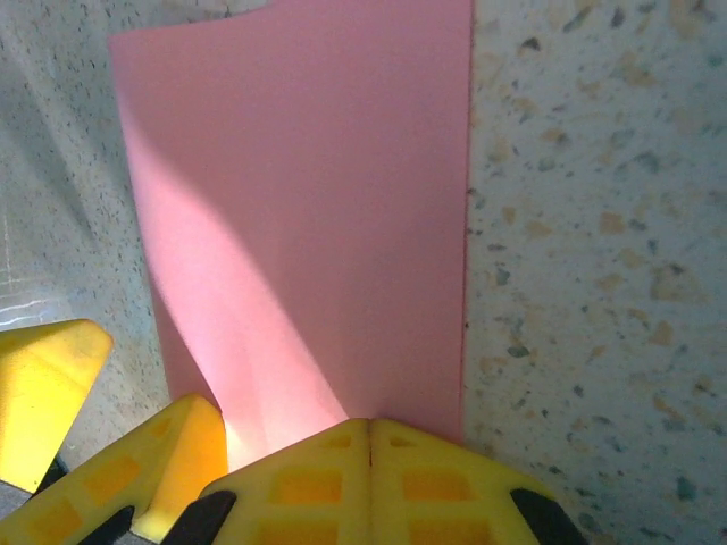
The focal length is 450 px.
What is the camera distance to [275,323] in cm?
10.8

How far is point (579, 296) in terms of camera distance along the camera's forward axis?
0.06 meters

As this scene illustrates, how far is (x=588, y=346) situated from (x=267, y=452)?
9.6cm

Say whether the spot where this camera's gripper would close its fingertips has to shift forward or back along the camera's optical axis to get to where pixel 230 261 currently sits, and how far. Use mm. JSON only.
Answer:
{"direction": "forward", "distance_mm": 23}

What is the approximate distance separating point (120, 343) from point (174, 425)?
0.10m

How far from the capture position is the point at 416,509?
59mm

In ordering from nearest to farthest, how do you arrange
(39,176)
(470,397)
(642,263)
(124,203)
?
(642,263), (470,397), (124,203), (39,176)

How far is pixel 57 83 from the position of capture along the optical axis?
17.1cm

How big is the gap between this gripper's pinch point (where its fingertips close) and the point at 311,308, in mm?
31

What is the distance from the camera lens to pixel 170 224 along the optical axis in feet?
0.44

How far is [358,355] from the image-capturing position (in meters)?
0.09

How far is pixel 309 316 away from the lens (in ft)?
0.33

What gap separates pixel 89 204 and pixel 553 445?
0.19m

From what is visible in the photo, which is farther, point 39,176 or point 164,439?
point 39,176

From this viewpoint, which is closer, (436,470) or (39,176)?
(436,470)

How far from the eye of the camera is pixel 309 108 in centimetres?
8.5

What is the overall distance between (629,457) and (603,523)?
0.01 metres

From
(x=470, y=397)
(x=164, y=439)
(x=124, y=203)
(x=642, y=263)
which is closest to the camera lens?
(x=642, y=263)

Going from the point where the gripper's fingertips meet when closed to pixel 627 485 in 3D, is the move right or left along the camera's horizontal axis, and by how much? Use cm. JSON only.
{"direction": "right", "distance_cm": 3.5}

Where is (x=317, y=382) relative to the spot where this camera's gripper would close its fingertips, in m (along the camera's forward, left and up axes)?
(0.009, 0.012, 0.010)

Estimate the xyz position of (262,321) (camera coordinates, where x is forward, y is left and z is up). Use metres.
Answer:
(0.112, 0.026, -0.011)

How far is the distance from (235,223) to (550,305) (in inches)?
3.03

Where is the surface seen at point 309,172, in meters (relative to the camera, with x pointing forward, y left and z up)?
(0.089, 0.011, 0.021)

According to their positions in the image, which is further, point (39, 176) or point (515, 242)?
point (39, 176)

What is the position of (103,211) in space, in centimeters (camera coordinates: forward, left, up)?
(17.0, 10.1, 2.5)

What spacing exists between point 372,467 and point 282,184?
0.06 meters

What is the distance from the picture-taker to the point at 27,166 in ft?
0.74
